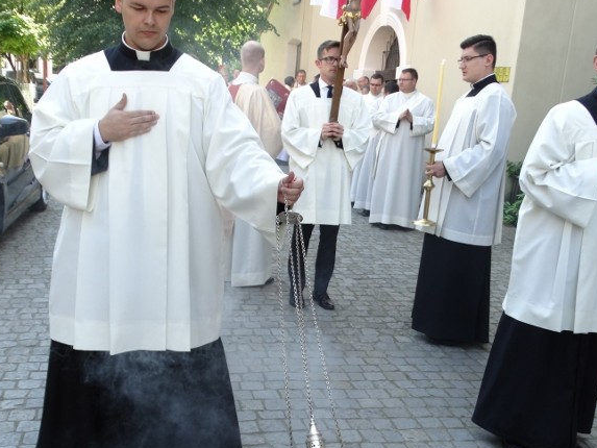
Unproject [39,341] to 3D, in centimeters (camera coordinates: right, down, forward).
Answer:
(-178, 80, 473)

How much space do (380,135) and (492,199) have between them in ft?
17.8

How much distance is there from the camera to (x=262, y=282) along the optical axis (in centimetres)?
636

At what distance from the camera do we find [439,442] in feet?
12.3

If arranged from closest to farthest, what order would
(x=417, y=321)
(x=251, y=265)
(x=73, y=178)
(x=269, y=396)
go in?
1. (x=73, y=178)
2. (x=269, y=396)
3. (x=417, y=321)
4. (x=251, y=265)

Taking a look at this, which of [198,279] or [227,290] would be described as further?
[227,290]

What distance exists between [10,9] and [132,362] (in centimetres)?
2422

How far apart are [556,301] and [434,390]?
3.95ft

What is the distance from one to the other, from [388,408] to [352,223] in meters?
5.96

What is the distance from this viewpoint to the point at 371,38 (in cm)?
1434

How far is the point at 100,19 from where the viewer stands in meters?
17.6

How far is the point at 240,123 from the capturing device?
2833 millimetres

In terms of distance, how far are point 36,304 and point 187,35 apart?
1391cm

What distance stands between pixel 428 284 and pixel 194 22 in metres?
14.8

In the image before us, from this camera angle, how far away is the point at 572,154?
3551mm

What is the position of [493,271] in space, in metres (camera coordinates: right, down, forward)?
(2.06, 0.50, 7.50)

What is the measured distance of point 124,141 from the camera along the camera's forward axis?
2646 mm

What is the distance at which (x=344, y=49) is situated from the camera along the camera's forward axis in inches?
175

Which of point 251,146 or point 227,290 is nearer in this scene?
point 251,146

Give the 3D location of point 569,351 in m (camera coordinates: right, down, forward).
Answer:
(1.37, 0.65, 3.58)

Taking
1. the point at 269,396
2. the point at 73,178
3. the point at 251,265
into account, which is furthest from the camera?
the point at 251,265

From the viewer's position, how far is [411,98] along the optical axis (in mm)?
9645

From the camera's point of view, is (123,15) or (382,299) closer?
(123,15)
